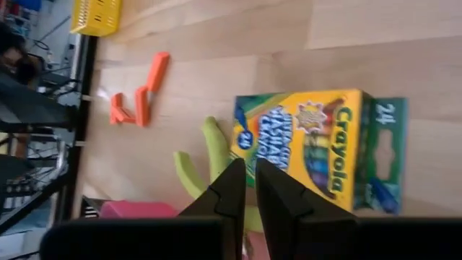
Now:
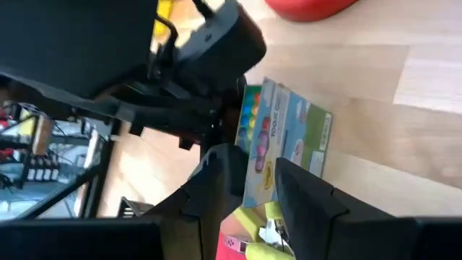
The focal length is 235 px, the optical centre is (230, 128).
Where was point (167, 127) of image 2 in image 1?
moved
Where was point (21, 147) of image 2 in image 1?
out of view
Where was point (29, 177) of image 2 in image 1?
[7, 206]
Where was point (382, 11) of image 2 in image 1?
out of view
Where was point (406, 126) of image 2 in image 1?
[320, 65]
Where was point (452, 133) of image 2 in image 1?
[356, 62]
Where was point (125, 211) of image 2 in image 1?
[86, 210]
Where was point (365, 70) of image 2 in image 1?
[283, 22]
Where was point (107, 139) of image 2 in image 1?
[71, 145]
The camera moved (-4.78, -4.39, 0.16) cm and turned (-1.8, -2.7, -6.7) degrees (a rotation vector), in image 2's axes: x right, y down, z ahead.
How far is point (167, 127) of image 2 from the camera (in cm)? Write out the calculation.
Match in image 1: it moved, so can't triangulate
Depth by eye ~ 17.6 cm
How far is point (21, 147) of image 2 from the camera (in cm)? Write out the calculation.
Match in image 1: out of view, so can't triangulate
Depth by eye ~ 159.2 cm
